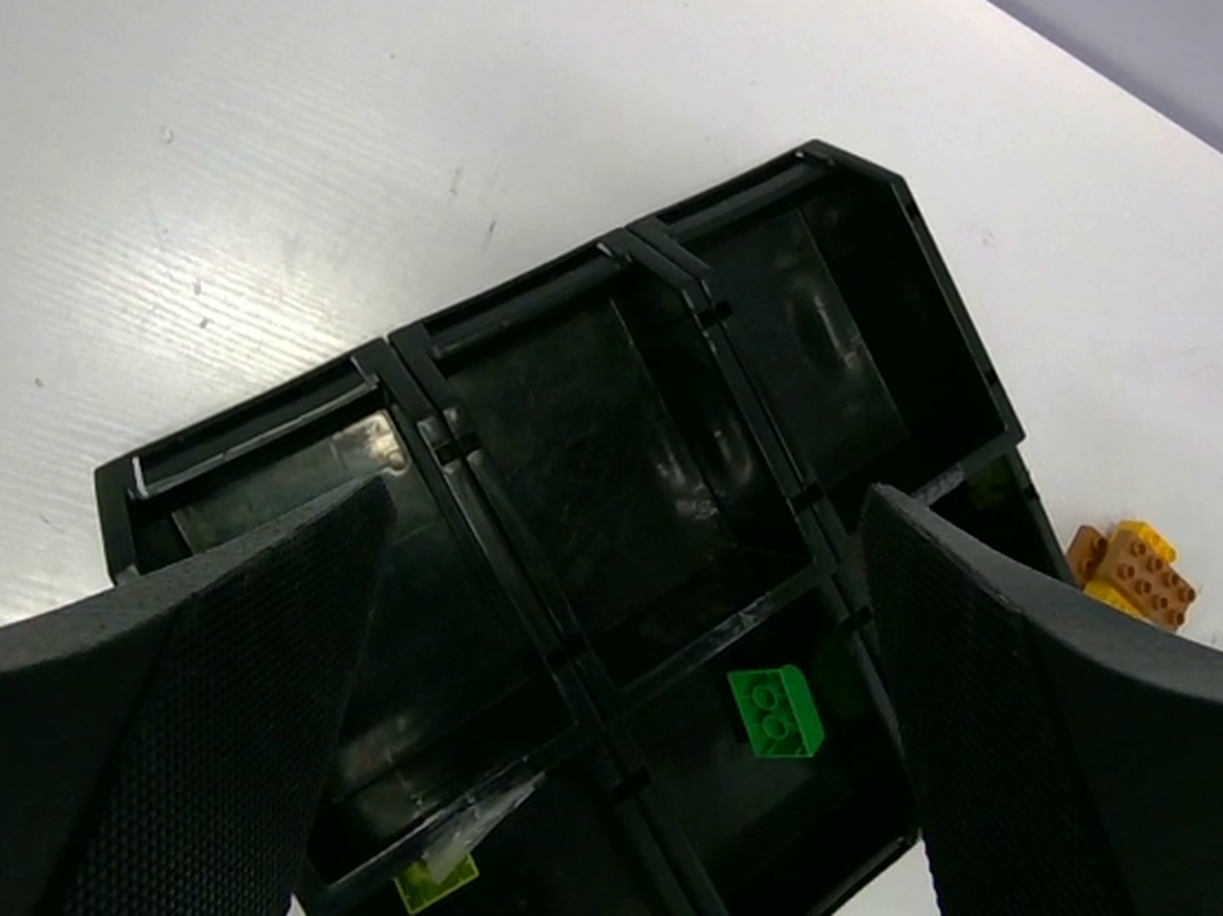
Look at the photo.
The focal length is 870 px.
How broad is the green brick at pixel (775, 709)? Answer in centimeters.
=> My estimate is 3.8 cm.
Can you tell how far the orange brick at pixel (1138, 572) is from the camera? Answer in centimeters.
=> 50.3 cm, roughly.
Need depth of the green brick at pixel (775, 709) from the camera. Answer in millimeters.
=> Close to 428 mm.
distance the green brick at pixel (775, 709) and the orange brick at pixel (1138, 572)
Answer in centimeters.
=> Estimated: 24.1 cm.
